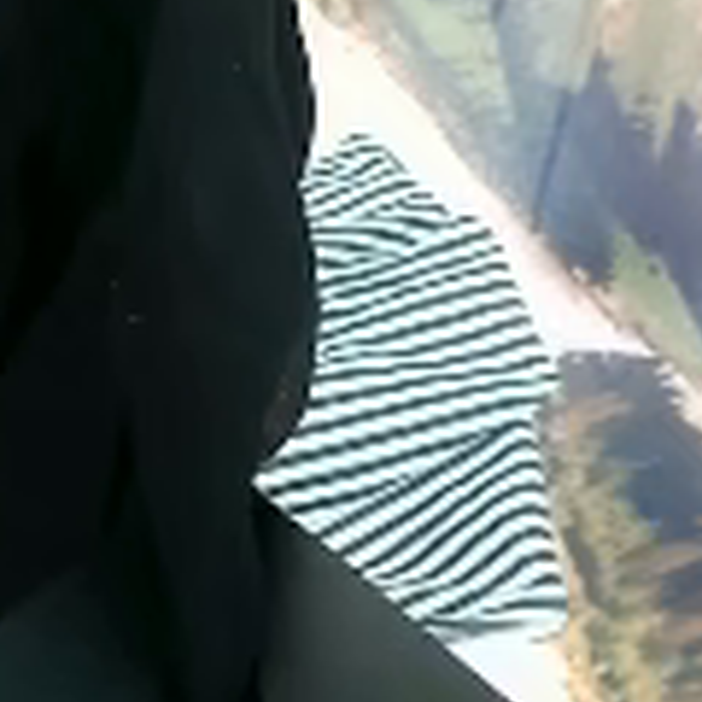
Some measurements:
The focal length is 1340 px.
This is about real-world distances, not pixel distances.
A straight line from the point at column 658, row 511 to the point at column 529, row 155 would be 21.1 cm long.
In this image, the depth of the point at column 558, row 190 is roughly 68.4 cm.
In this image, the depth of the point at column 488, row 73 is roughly 73.2 cm.
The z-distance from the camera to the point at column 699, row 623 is 54.4 cm.
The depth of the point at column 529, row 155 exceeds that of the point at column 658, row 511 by 12.3 cm.
